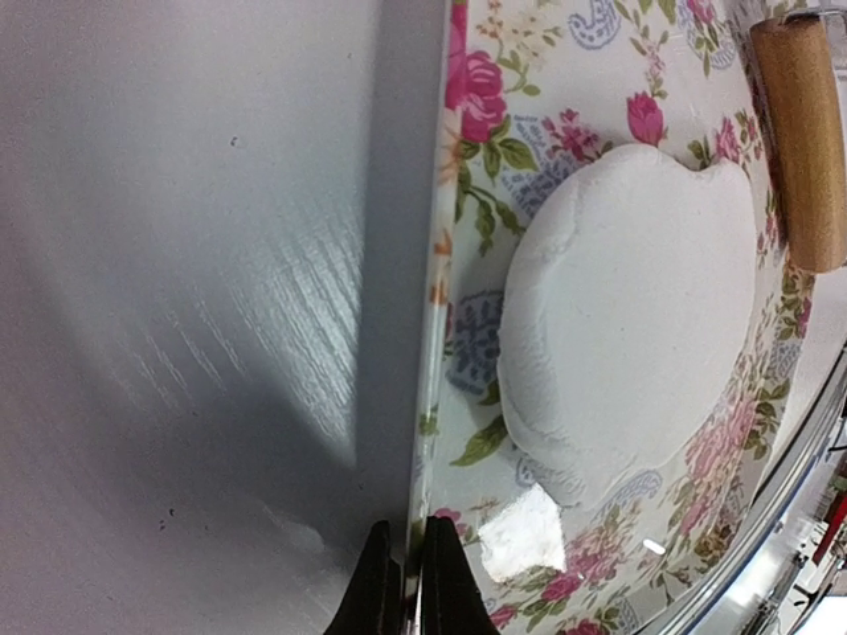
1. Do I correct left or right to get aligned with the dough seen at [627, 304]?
Right, that's it.
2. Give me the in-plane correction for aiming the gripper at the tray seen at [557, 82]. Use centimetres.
Shift it 3.1 cm to the right and 9.4 cm up.
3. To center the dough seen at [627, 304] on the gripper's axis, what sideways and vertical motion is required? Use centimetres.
The sideways and vertical offset from the gripper's axis to the dough seen at [627, 304] is 4.9 cm to the right and 4.7 cm up.
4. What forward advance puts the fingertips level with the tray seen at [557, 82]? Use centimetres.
Looks like 3.5 cm.
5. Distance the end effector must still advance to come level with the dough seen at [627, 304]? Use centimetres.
2.4 cm from the fingertips.
